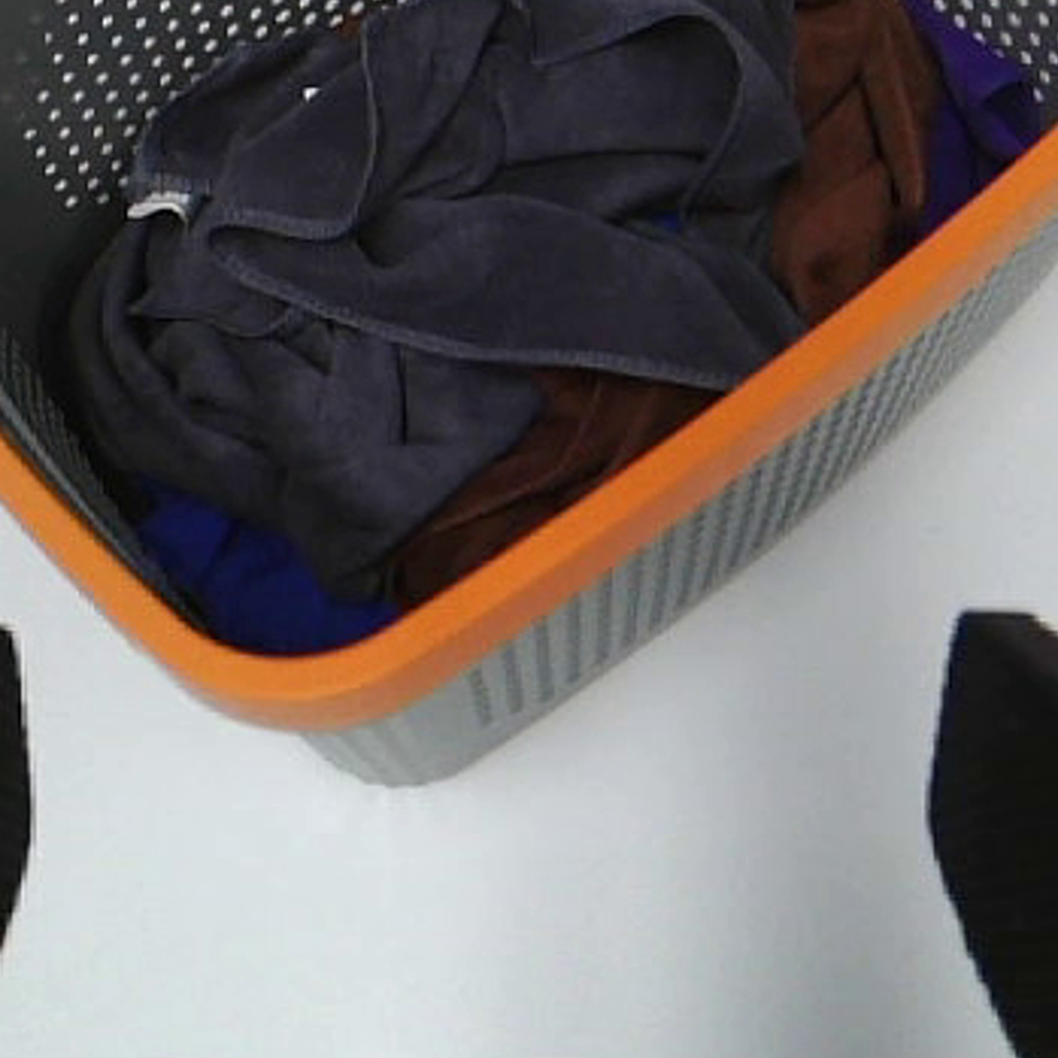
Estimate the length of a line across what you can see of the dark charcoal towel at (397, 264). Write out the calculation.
Actual size ≈ 26.5 cm
Edges: (89, 429), (790, 56)
Size in pixels = √((790 - 89)² + (429 - 56)²) = 794 px
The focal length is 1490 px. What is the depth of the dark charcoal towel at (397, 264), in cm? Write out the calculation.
Depth = focal length · actual size / size in pixels = 1490 · 26.5 / 794 = 49.7 cm
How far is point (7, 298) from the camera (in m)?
0.515
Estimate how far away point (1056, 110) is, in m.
0.530
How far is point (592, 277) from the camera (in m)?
0.461
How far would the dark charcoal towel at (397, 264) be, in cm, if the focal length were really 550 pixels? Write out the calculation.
Depth = focal length · actual size / size in pixels = 550 · 26.5 / 794 = 18.4 cm
